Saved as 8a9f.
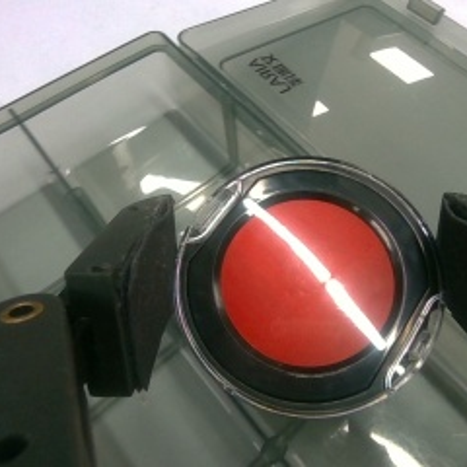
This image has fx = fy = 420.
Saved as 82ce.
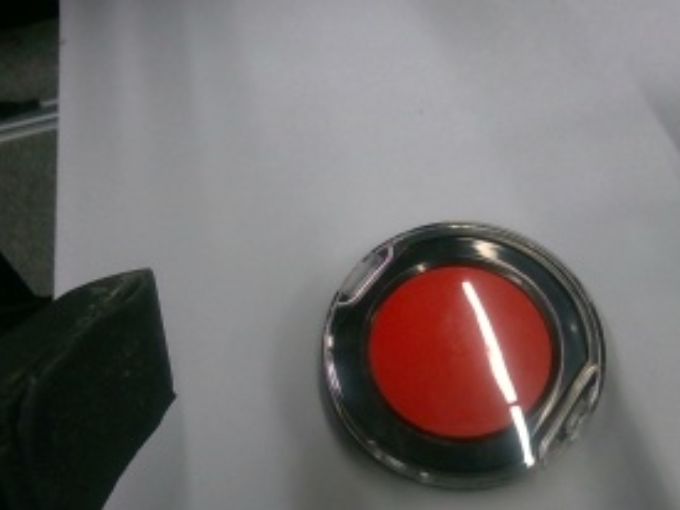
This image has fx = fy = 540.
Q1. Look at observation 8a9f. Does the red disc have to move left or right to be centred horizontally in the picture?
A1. left

